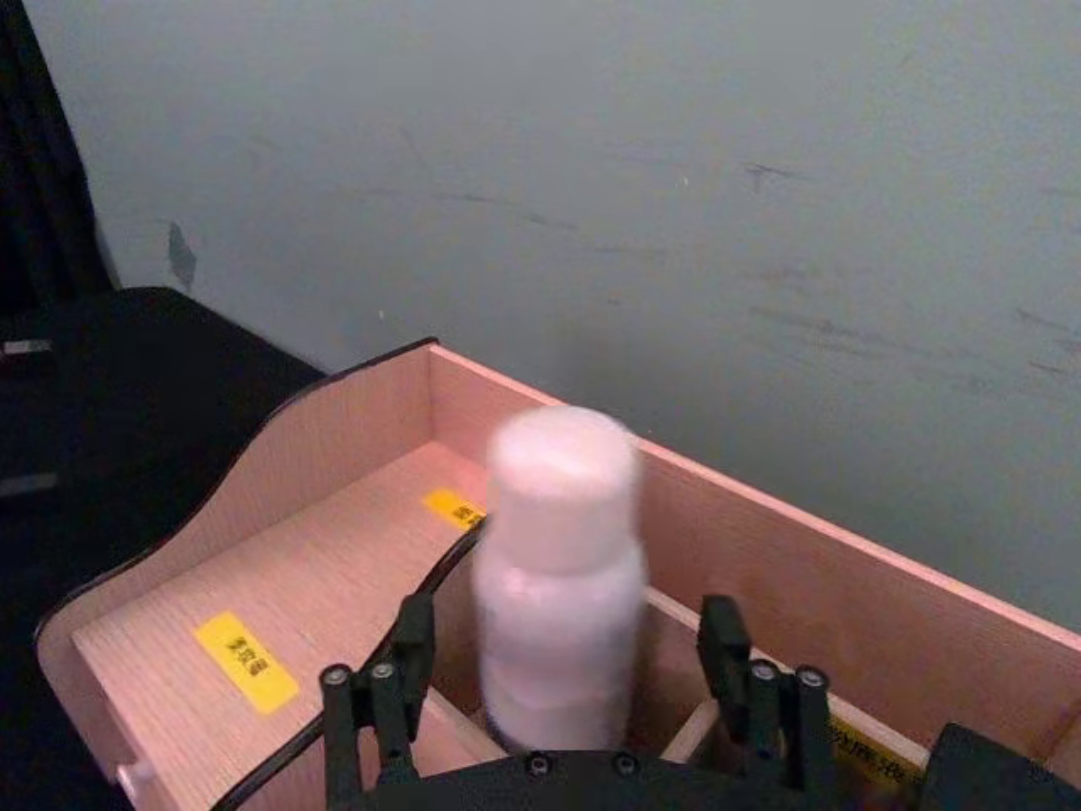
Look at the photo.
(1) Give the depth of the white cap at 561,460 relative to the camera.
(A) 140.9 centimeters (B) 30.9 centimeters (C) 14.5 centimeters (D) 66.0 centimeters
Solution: C
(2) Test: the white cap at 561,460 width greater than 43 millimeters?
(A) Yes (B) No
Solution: B
